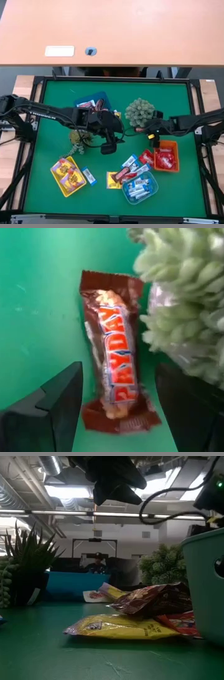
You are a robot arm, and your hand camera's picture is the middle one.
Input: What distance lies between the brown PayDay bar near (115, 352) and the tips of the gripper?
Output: 0.012 m
